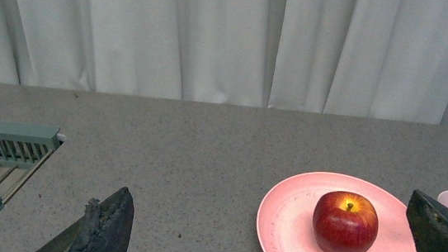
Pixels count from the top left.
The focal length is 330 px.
Q: Is the apple found on the right side of the jaws from the camera's view?
A: yep
Q: How much approach distance remains between the fingertips and the apple? Answer in a sentence.
A: The fingertips would draw even with the apple after a forward move of 21.0 cm.
